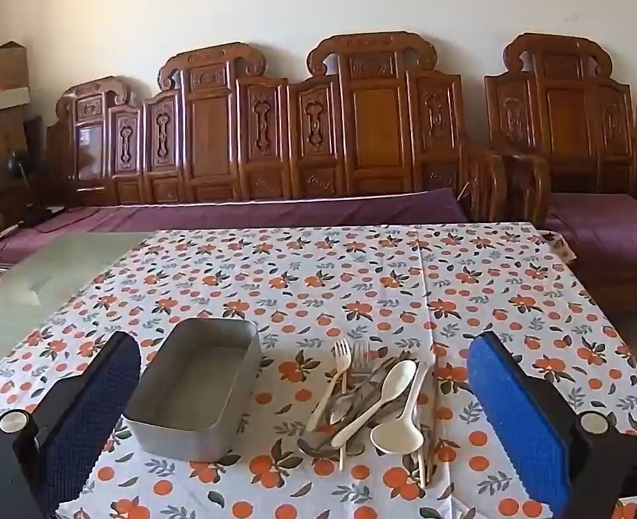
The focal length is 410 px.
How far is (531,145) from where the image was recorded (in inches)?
55.27

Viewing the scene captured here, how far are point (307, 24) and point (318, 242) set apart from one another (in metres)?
1.089

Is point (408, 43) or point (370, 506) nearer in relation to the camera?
point (370, 506)

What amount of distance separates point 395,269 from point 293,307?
8.52 inches

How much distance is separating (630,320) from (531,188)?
54.6 cm

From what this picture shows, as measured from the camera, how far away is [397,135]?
4.943 feet

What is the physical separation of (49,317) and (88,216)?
1.167 meters

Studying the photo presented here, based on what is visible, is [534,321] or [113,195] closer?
[534,321]

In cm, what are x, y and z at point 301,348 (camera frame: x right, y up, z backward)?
(-2.4, -12.8, -56.9)

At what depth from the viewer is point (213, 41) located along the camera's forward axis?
1560 millimetres

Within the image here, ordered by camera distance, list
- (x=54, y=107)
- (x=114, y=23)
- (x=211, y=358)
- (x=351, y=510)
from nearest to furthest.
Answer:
(x=351, y=510) → (x=211, y=358) → (x=114, y=23) → (x=54, y=107)

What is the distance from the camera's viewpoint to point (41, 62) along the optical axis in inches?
67.22

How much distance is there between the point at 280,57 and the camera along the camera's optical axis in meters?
1.549

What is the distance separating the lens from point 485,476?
34.1cm

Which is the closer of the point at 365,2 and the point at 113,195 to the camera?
the point at 365,2

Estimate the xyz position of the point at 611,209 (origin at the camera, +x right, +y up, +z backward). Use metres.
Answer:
(1.045, 0.151, -1.155)

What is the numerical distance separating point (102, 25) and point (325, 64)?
1.196 m

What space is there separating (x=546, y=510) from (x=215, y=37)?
1880 millimetres

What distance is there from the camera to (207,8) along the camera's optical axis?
1.498 metres

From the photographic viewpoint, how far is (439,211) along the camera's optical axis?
1.325 metres

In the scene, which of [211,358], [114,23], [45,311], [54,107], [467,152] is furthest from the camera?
[54,107]

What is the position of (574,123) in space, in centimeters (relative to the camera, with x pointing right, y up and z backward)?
(105.6, 52.5, -134.4)

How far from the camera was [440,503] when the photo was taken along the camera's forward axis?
0.323 m
